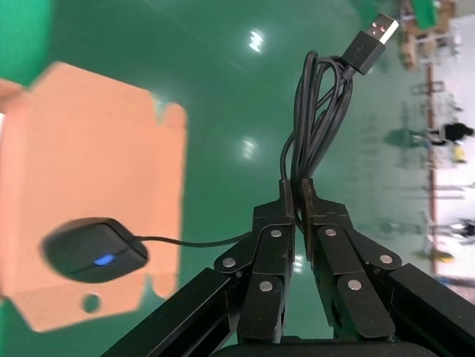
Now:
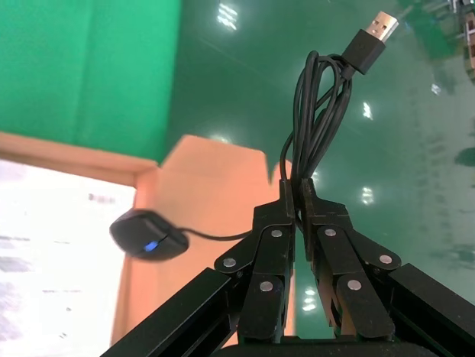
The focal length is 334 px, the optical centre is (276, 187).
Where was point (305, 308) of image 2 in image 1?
hidden
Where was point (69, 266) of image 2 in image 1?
out of view
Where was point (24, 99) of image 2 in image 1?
out of view
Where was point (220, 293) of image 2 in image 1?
on the gripper
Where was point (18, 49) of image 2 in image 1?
out of view
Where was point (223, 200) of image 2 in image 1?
[104, 135]
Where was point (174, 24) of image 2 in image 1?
out of view
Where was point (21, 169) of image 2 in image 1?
out of view
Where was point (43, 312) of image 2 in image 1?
out of view
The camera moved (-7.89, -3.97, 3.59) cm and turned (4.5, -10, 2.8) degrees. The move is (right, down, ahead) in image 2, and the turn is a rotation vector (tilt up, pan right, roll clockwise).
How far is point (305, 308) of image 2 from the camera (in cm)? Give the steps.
Same point in image 1: hidden, so can't triangulate
Estimated depth ~ 51.9 cm
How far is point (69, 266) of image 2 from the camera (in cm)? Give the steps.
Same point in image 1: out of view, so can't triangulate
Estimated depth ~ 35.6 cm
